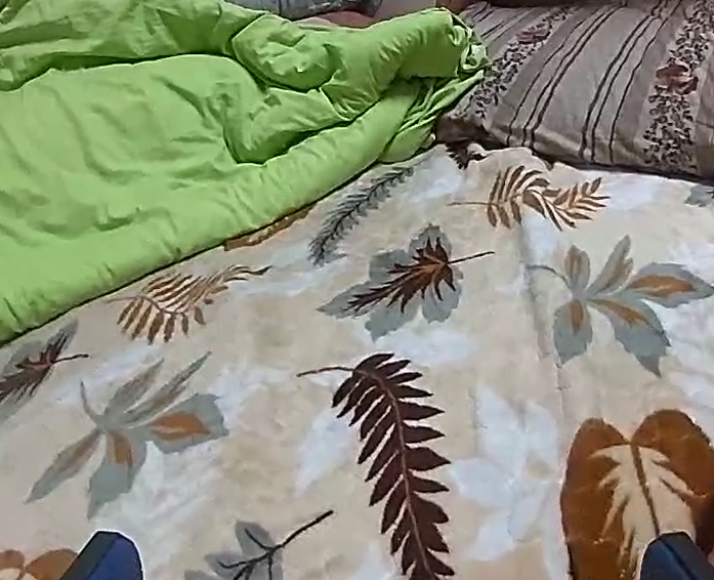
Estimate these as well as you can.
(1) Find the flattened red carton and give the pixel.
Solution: flattened red carton not found
(2) Need depth of the crumpled lime-green quilt at (18, 191) from the camera. Report lengths in centimetres.
Solution: 68.1 cm
(3) Which is closer: the surface at (496, 491), the surface at (242, 329)?
Solution: the surface at (496, 491)
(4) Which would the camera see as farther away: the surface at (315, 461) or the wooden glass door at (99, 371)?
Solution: not in frame
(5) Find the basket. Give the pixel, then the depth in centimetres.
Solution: basket not visible
